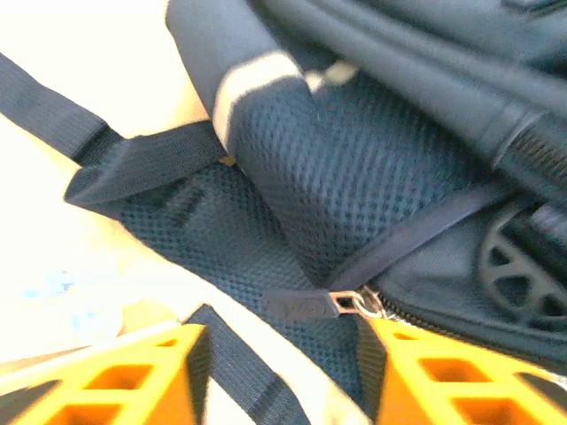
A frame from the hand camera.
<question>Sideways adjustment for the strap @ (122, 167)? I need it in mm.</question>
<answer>In the left-right direction, the strap @ (122, 167) is displaced from the claw by 79 mm to the left.</answer>
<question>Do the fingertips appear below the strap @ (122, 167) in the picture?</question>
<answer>Yes.</answer>
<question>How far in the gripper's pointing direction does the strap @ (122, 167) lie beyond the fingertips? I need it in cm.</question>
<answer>The approach depth from the fingertips to the strap @ (122, 167) is about 9.2 cm.</answer>
